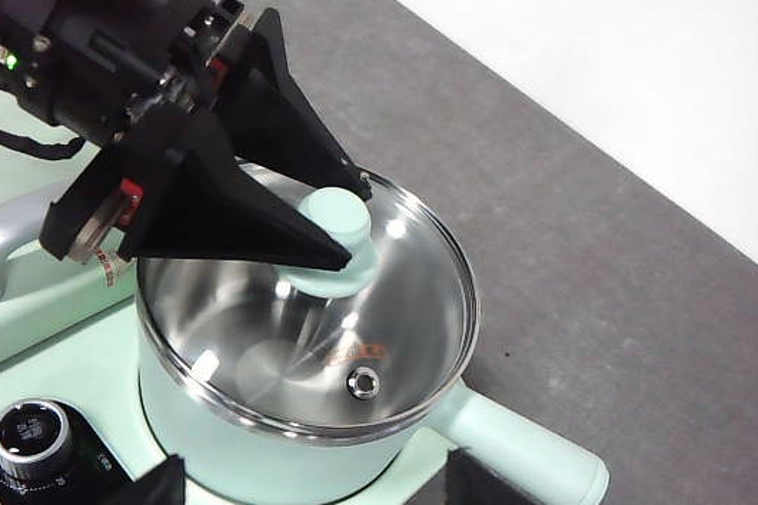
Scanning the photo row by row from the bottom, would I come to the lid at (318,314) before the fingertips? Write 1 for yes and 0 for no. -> 0.
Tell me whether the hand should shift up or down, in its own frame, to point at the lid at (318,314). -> Down.
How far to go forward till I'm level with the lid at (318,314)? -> 191 millimetres forward.
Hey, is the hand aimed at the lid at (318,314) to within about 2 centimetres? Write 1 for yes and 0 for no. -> 0
